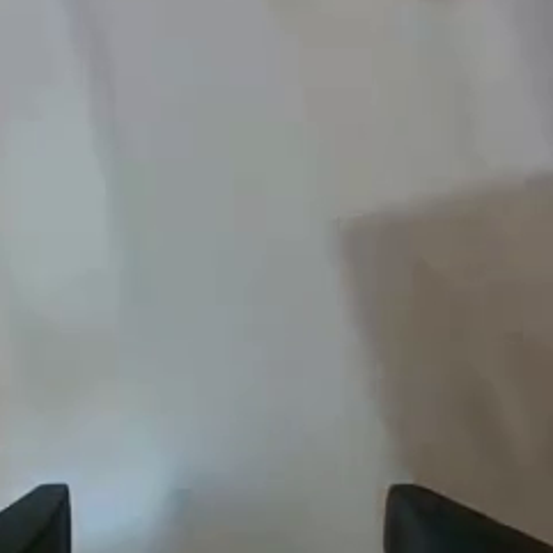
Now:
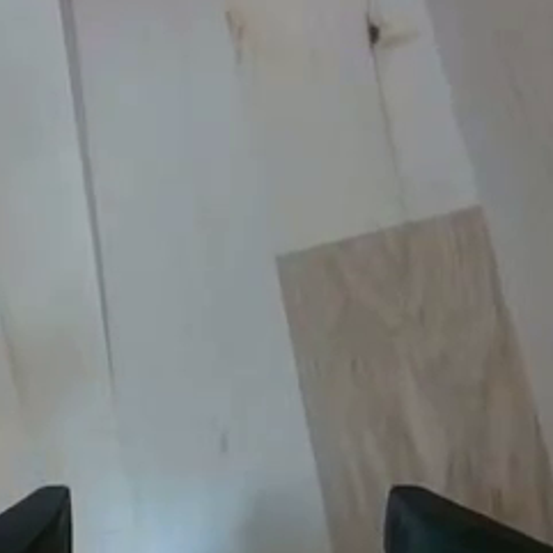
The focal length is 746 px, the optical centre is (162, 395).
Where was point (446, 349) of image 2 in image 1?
[528, 320]
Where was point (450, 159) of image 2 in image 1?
[518, 113]
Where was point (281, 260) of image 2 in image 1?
[334, 225]
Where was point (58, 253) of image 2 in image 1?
[74, 221]
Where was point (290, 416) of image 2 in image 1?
[358, 399]
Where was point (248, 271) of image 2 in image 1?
[300, 239]
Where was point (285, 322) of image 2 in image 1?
[346, 294]
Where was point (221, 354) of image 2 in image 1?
[275, 332]
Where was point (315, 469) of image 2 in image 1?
[391, 456]
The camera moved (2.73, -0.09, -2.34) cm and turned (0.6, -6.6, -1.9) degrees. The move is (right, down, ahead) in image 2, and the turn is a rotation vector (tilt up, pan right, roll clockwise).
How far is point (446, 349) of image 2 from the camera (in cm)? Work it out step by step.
Match in image 1: (528, 320)
Lens distortion: small
Corrected for the turn = (528, 320) rotated by (-0.6, 6.6, 1.9) degrees = (643, 338)
Parallax in x = 643 − 446 = 197 px
Pixels from centre = 643 − 162 = 481 px
Depth = (focal length × move right − pixels from centre × move ahead) / parallax = (746 × 2.73 − 481 × (-2.34)) / 197 = (2036.58 − (-1125.54)) / 197 = 3162.12 / 197 = 16.1 cm
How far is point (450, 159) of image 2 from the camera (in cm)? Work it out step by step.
Match in image 1: (518, 113)
Lens distortion: small
Corrected for the turn = (518, 113) rotated by (-0.6, 6.6, 1.9) degrees = (638, 118)
Parallax in x = 638 − 450 = 188 px
Pixels from centre = 638 − 162 = 476 px
Depth = (focal length × move right − pixels from centre × move ahead) / parallax = (746 × 2.73 − 476 × (-2.34)) / 188 = (2036.58 − (-1113.84)) / 188 = 3150.42 / 188 = 16.8 cm
